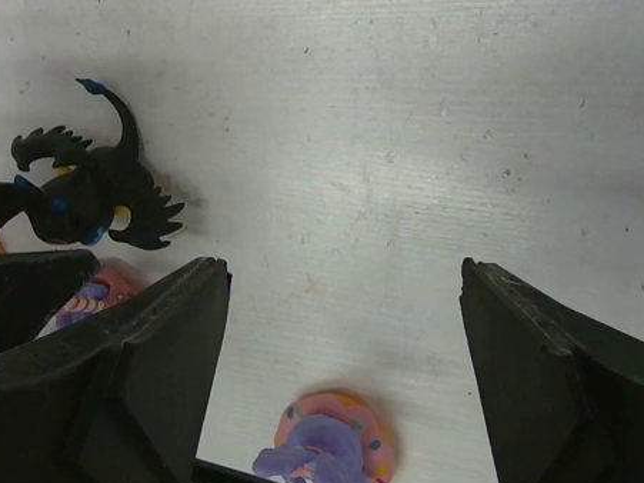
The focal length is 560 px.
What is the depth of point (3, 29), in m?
0.306
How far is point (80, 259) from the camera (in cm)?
23.6
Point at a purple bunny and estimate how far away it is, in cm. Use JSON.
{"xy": [317, 460], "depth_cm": 22.1}
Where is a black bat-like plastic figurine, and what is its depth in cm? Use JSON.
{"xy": [70, 210], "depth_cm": 24.8}
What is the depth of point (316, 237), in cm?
27.1
